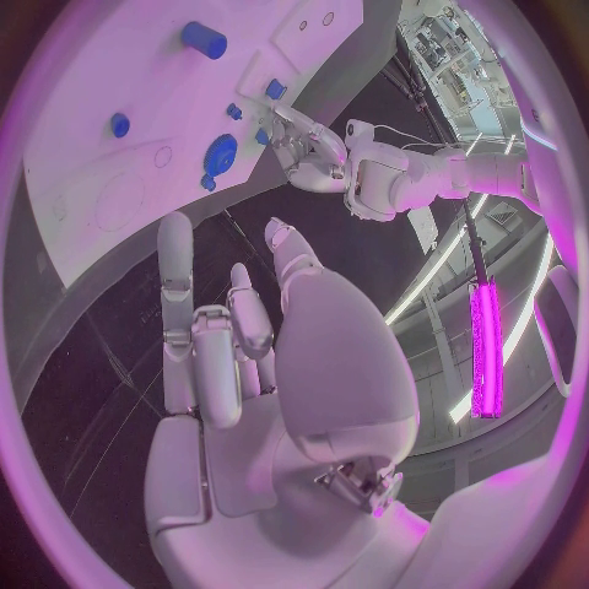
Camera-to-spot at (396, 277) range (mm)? ~1059mm
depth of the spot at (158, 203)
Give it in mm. ~175mm
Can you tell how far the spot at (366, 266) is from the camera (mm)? ~1039mm
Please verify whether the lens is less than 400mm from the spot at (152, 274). No
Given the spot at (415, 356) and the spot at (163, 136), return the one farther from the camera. The spot at (415, 356)
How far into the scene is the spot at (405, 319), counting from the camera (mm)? ~2438mm
